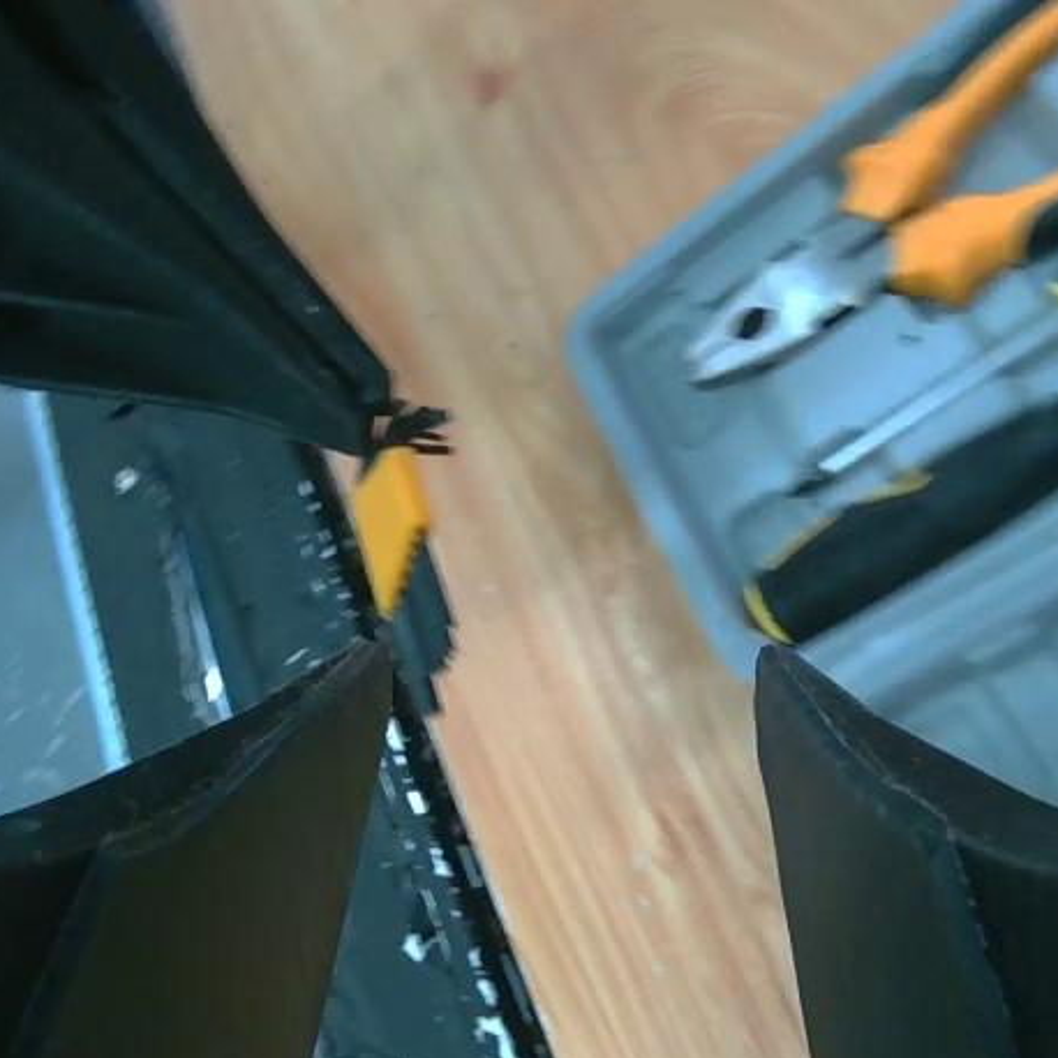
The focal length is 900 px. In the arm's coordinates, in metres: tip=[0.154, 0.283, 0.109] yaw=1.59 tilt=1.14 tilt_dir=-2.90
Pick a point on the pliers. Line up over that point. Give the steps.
Pliers: pixel (941, 255)
Going straight down, the gripper lands at: (747, 696)
Error right in the picture ≈ 0.059 m
Error up in the picture ≈ 0.096 m
Picture right, in the arm's axes = (cos(yaw), sin(yaw)) = (cos(1.59), sin(1.59)) = (-0.019, 1.000)
Picture up, in the arm's axes = (-sin(yaw), cos(yaw)) = (-1.000, -0.019)
Move = error right * picture right + error up * picture up = 0.059 * (-0.019, 1.000) + 0.096 * (-1.000, -0.019) = (-0.097, 0.057) m
Goal = tip + move = (0.154, 0.283) + (-0.097, 0.057) = (0.057, 0.340) m
Distance to move = sqrt((-0.097)^2 + 0.057^2) = 0.113 m
Lined up to begin with (within 0.02 m)? 0.113 >= 0.02, so no
